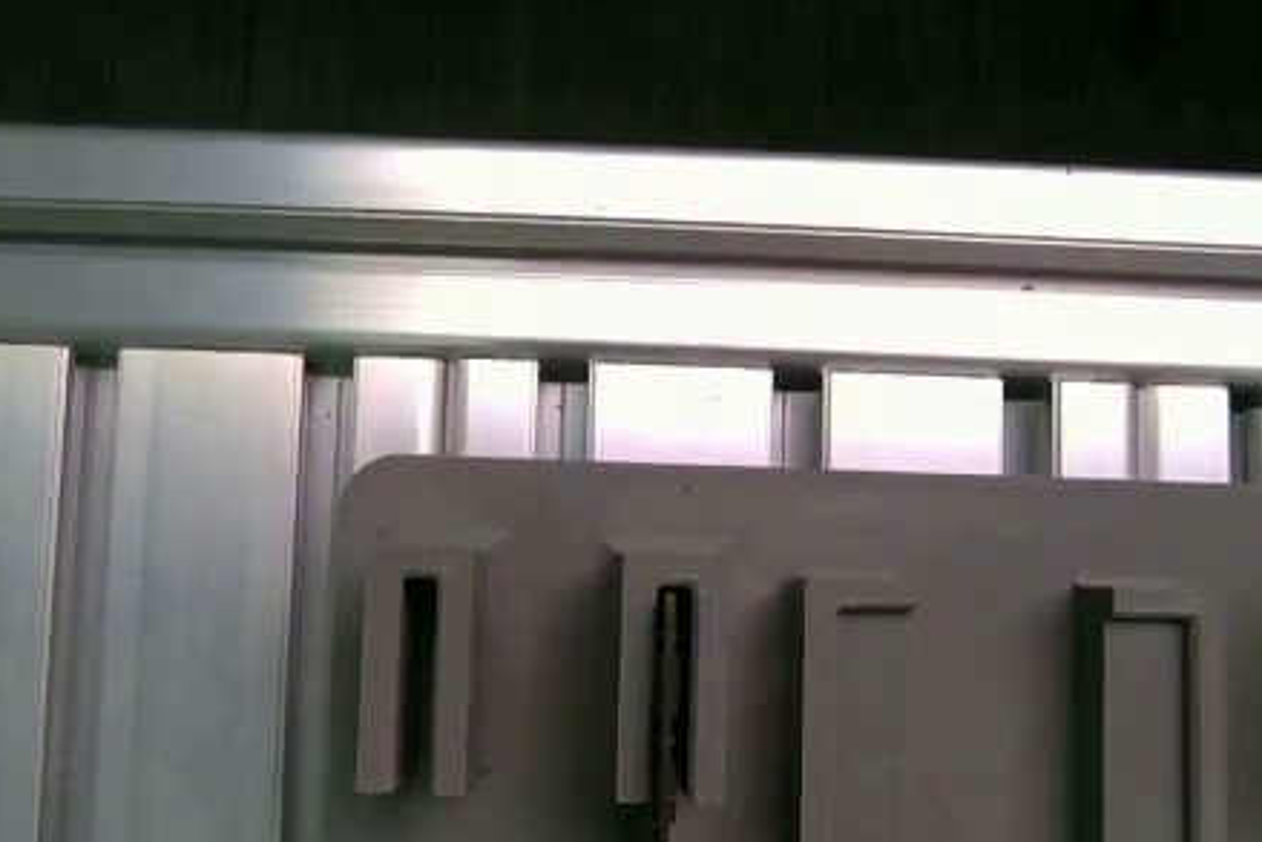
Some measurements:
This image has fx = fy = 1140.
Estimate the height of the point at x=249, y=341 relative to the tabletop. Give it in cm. 0.0
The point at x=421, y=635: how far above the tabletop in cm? 2.4
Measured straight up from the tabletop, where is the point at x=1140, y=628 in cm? 1.6
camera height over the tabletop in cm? 19.0
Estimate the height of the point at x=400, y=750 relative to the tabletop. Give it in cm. 2.8
